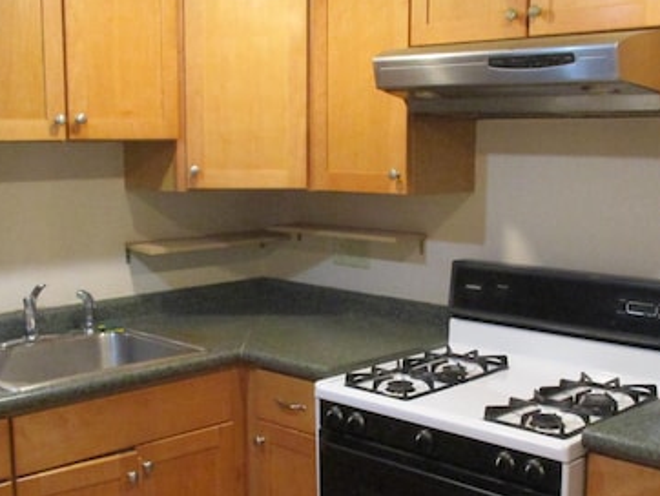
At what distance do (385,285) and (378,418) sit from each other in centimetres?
96

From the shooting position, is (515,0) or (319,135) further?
(319,135)

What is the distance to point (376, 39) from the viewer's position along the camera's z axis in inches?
112

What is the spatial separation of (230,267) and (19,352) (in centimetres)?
93

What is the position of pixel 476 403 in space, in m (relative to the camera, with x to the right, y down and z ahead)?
(0.36, 0.38, 2.36)

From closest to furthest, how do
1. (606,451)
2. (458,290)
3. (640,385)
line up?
(606,451) < (640,385) < (458,290)

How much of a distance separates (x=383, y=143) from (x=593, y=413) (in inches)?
41.1

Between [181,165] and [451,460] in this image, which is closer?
[451,460]

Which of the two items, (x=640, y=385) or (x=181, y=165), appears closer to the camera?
(x=640, y=385)

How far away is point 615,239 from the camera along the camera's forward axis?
270 cm

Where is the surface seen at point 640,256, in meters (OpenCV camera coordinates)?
(0.85, 0.02, 2.64)

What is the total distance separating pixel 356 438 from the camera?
2469 millimetres

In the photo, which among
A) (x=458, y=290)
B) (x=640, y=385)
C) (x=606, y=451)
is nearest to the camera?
(x=606, y=451)

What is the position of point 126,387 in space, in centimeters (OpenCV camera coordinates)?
(-54, 37, 258)

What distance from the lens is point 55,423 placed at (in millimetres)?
2454

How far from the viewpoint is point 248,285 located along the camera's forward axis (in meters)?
3.69

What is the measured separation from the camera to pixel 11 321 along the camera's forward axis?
301cm

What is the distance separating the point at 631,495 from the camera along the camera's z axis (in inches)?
79.6

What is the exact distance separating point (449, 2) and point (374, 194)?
29.5 inches

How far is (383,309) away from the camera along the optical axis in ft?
10.8

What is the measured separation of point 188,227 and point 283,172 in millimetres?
581

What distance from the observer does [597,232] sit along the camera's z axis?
9.00ft

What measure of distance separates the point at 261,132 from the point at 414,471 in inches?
48.5
